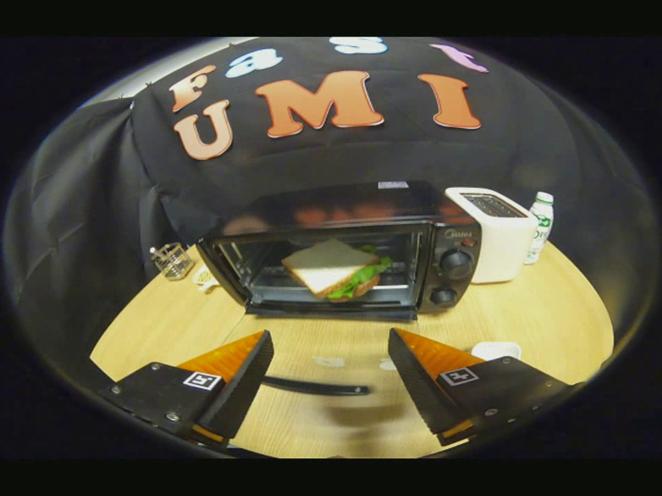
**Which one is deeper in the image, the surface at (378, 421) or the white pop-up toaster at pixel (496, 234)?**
the white pop-up toaster at pixel (496, 234)

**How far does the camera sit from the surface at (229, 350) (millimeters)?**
approx. 108 millimeters

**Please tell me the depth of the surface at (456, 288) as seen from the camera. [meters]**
approx. 0.250 meters

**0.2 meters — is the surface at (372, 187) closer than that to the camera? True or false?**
false

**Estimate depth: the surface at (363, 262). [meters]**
approx. 0.306 meters

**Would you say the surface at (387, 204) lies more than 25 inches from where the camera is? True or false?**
false

